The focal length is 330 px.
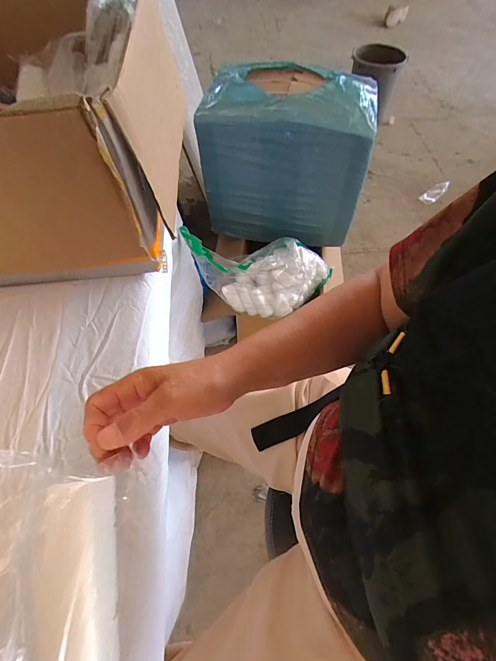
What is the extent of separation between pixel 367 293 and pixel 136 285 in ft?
0.992

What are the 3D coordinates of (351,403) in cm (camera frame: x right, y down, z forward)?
(8.2, 5.8, 26.4)

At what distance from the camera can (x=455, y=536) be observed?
0.182m

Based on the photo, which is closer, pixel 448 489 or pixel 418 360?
pixel 448 489

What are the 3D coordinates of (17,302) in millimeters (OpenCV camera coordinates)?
(-299, -37, 432)

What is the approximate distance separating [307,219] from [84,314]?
2.362ft

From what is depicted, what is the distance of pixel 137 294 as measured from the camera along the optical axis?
1.479 ft

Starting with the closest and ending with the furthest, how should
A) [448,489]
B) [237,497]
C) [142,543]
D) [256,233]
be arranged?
[448,489] → [142,543] → [237,497] → [256,233]

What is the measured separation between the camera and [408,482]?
204mm

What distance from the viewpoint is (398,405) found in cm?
21.9

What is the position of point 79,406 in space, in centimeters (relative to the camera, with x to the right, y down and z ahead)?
(-18.7, 8.4, 36.9)

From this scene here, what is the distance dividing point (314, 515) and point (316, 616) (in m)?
0.127

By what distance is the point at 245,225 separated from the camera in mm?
1018

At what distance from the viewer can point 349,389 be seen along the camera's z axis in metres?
0.274

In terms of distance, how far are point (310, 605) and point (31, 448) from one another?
13.46 inches

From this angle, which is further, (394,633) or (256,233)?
(256,233)

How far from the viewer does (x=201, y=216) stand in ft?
4.620

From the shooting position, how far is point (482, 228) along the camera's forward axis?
8.04 inches

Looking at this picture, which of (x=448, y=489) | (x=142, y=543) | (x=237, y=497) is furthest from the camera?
(x=237, y=497)

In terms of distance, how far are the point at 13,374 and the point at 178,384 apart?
0.808 feet

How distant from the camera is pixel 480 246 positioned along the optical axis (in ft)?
0.672

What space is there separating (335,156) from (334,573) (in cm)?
80.4

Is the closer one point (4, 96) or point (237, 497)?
point (4, 96)
